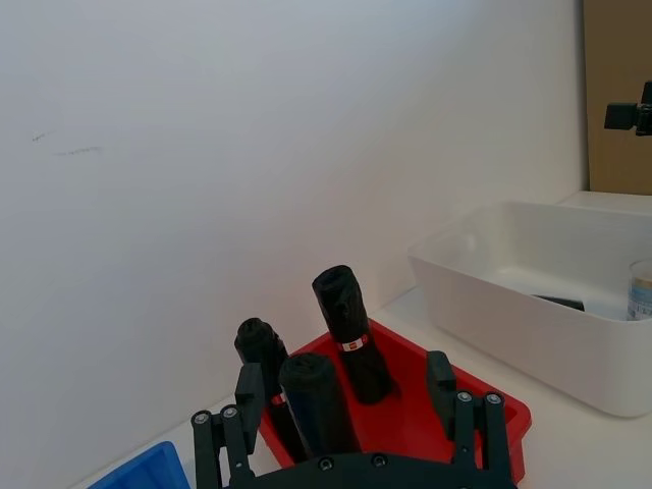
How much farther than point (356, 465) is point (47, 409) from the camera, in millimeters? 317 mm
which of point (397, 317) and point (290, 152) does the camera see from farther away point (397, 317)
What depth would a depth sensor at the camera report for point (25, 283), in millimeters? 407 mm
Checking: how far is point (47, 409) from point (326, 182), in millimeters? 422 mm
